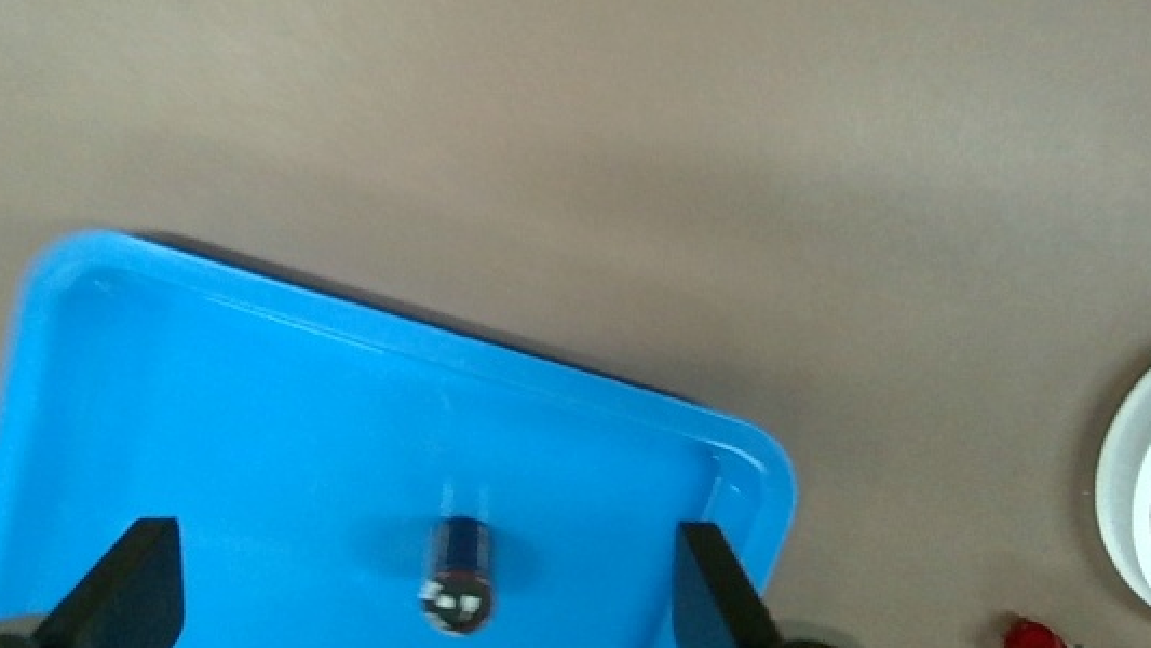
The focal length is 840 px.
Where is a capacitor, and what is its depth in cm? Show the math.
Location: (456, 573)
Edges: (426, 574), (491, 574)
Span in the image = 491 − 426 = 65 px
Physical span ≈ 2.7 cm
Depth = focal length × physical span ÷ span in the image = 840 × 2.7 ÷ 65 = 34.9 cm
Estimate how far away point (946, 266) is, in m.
0.36
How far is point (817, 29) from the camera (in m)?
0.35
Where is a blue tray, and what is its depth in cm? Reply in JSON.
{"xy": [214, 417], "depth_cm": 37.6}
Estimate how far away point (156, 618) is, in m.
0.14
